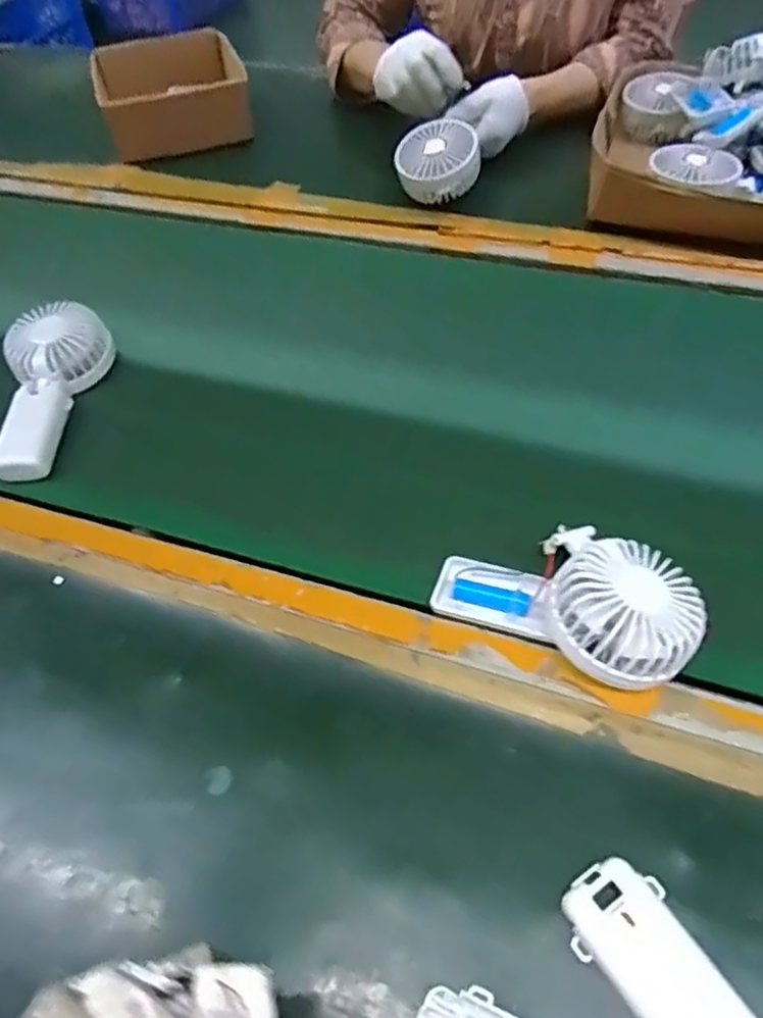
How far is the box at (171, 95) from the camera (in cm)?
96.0
